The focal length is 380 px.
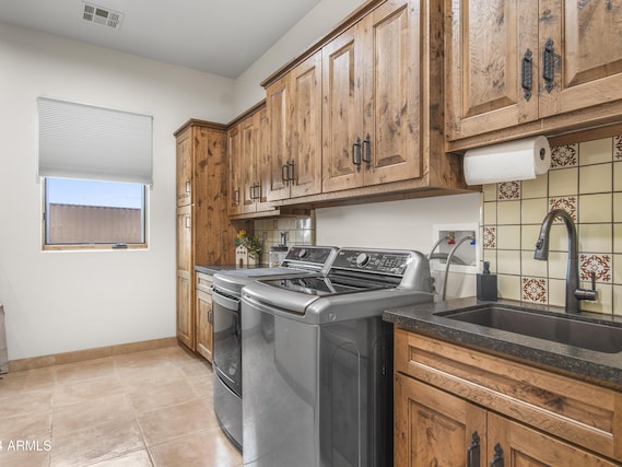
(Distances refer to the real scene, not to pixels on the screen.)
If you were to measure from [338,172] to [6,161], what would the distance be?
3009mm

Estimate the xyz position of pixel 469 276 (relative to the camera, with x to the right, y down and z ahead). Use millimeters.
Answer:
(744, 200, 1752)

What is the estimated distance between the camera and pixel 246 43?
3.54m

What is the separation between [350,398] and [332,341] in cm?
23

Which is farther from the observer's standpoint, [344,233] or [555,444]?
[344,233]

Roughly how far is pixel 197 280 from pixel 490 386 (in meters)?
2.89

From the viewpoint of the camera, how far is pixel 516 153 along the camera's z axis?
1.33 metres

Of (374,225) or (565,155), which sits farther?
(374,225)

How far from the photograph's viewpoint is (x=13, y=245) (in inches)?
131

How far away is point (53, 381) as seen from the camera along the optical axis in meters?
3.10

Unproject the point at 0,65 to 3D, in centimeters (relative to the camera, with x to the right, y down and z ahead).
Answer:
(-259, -141, 325)

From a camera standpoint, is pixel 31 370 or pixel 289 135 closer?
pixel 289 135

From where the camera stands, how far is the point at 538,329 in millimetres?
1379

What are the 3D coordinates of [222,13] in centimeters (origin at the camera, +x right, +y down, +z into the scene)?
(-71, -177, 307)

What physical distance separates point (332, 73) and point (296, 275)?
3.77 feet

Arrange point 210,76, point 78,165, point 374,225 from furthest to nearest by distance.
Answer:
point 210,76
point 78,165
point 374,225

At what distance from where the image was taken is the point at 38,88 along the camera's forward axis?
11.1 feet

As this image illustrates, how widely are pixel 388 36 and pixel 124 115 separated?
3.04 metres

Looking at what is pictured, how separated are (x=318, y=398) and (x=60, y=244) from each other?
129 inches

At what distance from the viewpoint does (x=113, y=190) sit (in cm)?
383

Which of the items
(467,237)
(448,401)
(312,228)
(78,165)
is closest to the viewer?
(448,401)

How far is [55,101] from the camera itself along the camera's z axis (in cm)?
346

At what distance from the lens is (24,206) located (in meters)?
3.37
